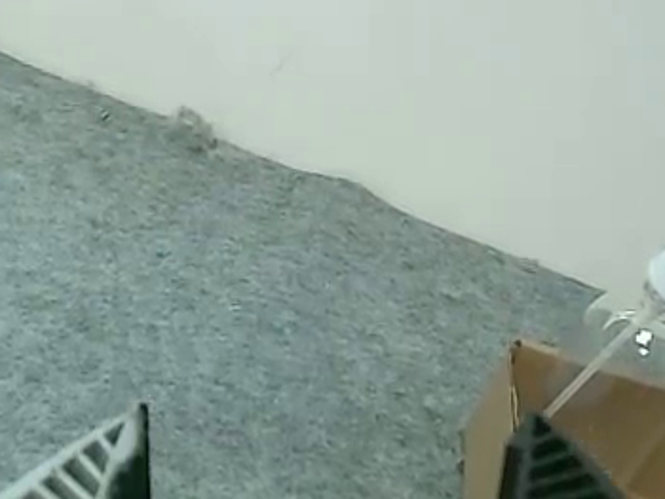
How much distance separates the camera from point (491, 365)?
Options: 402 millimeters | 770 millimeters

402 millimeters

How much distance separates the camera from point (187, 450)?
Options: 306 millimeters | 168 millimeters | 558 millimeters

306 millimeters

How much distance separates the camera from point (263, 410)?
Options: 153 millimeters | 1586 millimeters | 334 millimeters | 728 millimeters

334 millimeters

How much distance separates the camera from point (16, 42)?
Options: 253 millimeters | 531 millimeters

531 millimeters

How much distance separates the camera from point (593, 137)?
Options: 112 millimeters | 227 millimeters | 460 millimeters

460 millimeters

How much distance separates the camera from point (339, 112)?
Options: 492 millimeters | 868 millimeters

492 millimeters

